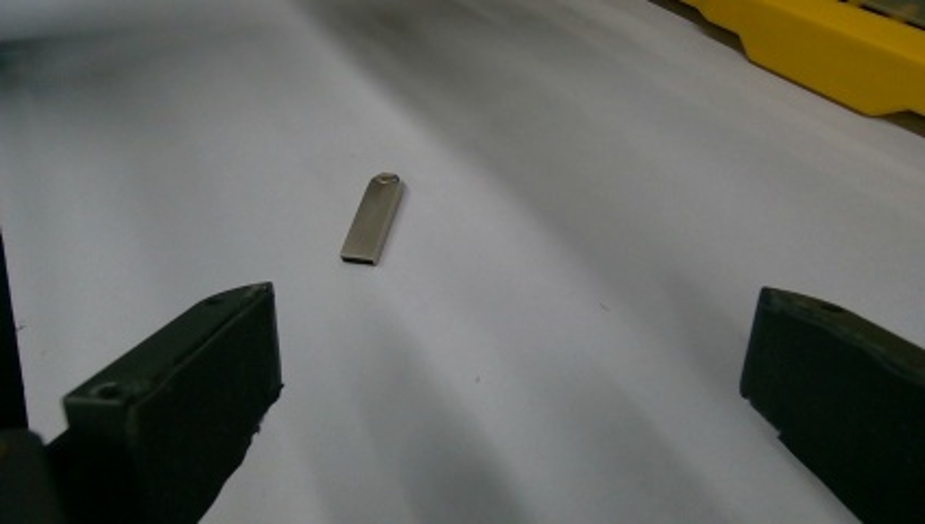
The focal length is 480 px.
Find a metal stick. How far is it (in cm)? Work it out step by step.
Pixel: (371, 219)
Edge pixels: (357, 212), (392, 226)
Size in the image = sqrt((392 - 357)**2 + (226 - 212)**2) = 38 px
Actual size ~ 1.4 cm
Depth = focal length * actual size / size in the image = 480 * 1.4 / 38 = 17.7 cm
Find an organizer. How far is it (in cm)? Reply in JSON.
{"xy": [827, 51], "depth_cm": 16.8}
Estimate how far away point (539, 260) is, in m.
0.15
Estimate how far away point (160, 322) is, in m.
0.16
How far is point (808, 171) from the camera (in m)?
0.16
